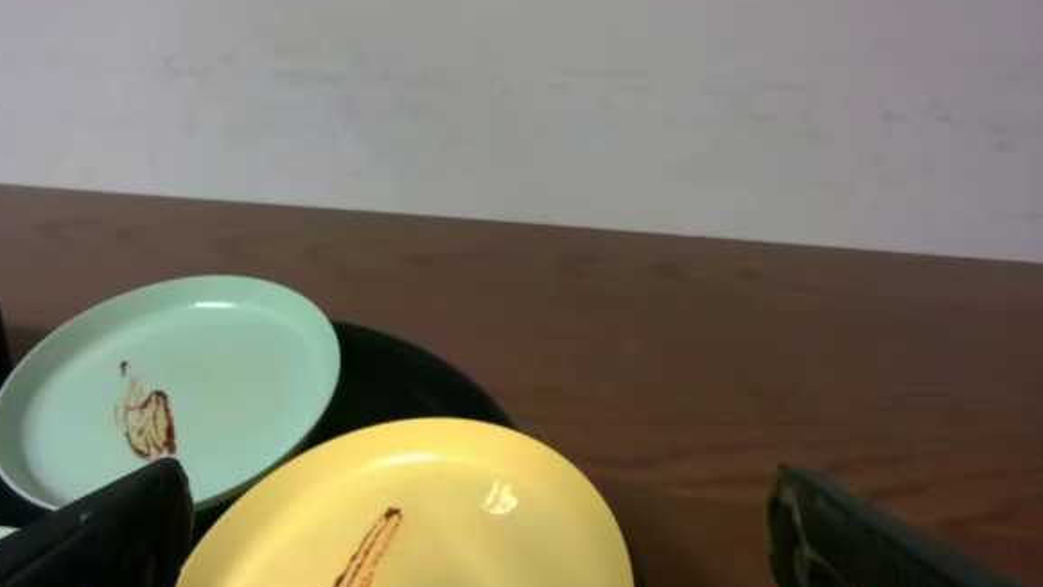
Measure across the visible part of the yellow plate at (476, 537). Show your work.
Actual span ≈ 17.1 cm
Opposite edges: (218, 522), (616, 522)
Span in the image = 616 - 218 = 398 px
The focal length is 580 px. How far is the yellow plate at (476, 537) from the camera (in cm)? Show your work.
Distance from the camera = focal length * actual span / span in the image = 580 * 17.1 / 398 = 24.9 cm
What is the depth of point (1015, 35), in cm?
47.0
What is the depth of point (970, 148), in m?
0.51
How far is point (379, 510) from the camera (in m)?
0.27
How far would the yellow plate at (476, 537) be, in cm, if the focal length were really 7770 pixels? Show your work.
Distance from the camera = focal length * actual span / span in the image = 7770 * 17.1 / 398 = 333.8 cm
